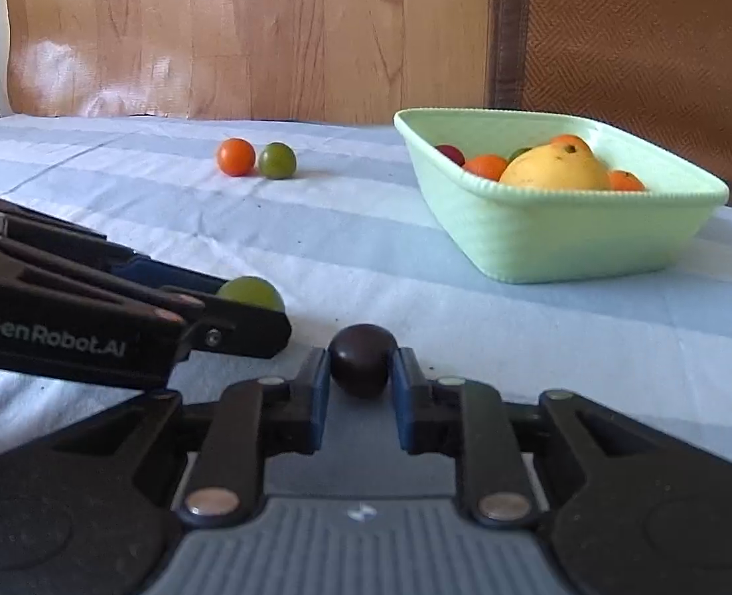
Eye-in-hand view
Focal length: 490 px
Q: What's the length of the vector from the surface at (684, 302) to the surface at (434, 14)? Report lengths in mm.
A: Approx. 378 millimeters
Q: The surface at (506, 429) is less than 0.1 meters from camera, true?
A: Yes
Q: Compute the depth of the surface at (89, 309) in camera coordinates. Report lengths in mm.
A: Approx. 95 millimeters
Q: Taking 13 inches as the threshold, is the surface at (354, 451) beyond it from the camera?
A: No
